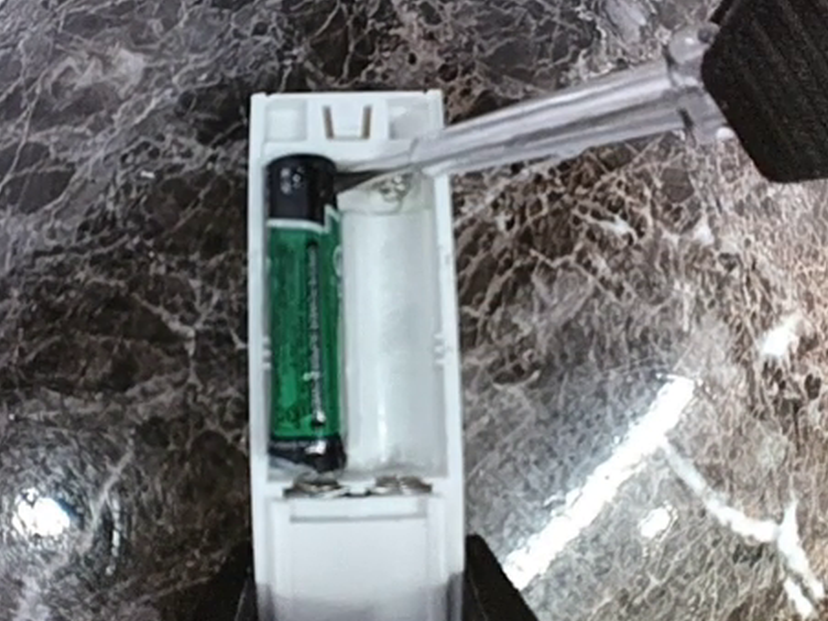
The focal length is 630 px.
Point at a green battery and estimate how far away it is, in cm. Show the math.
Position in the image: (303, 226)
Endpoints: (302, 154), (307, 467)
Size in pixels = sqrt((307 - 302)**2 + (467 - 154)**2) = 313 px
True size ~ 4.2 cm
Depth = focal length * true size / size in pixels = 630 * 4.2 / 313 = 8.5 cm
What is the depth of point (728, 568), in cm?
10.1
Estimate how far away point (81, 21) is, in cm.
11.7
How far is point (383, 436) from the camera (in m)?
0.09
